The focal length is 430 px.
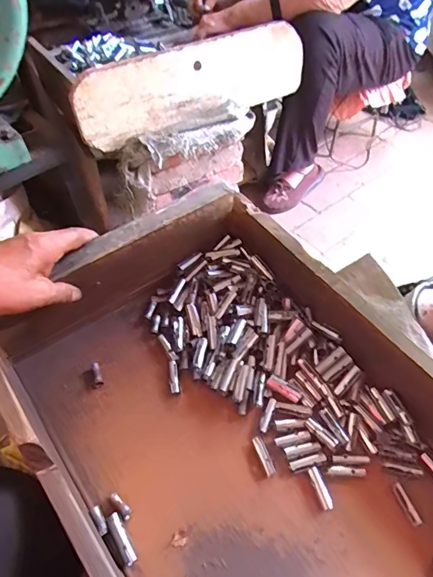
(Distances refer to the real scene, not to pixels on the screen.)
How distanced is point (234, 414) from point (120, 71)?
62.9 cm

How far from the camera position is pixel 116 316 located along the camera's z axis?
518 mm

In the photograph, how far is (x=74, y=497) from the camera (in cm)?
35.1

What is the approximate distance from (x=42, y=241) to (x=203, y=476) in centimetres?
26.7

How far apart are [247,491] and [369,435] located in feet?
0.44

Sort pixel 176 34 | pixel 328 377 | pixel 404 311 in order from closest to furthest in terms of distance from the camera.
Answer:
pixel 328 377
pixel 404 311
pixel 176 34

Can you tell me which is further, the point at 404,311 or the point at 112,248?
the point at 404,311

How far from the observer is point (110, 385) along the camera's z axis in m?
0.46

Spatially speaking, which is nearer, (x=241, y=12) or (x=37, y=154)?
(x=37, y=154)

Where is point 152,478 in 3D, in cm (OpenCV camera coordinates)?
(-6.2, 18.5, 41.7)

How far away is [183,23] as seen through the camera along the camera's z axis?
48.11 inches

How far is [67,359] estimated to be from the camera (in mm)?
478

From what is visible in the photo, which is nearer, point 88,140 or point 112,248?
point 112,248

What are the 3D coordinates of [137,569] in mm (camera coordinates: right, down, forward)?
(-68, 243, 372)

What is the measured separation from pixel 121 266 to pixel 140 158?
458 millimetres

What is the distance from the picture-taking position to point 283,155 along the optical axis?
117.7 centimetres

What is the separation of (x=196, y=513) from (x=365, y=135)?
142.3cm

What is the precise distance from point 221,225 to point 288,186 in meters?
0.79

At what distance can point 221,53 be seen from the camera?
0.84 metres

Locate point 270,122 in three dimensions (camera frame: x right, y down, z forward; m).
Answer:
(0.160, -0.491, 1.267)

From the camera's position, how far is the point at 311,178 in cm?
129.6

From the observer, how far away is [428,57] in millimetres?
1716

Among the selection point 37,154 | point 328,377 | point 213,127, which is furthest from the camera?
point 213,127
